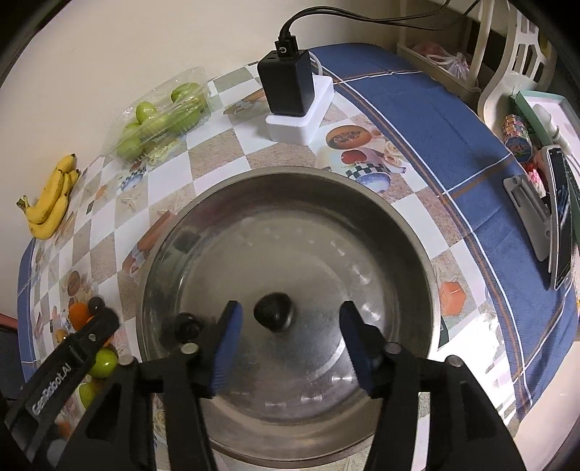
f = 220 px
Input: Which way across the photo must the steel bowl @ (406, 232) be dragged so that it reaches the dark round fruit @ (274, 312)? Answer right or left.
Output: left
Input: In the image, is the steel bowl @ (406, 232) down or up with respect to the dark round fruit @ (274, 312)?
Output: up
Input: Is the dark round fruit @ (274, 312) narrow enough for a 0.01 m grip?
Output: no
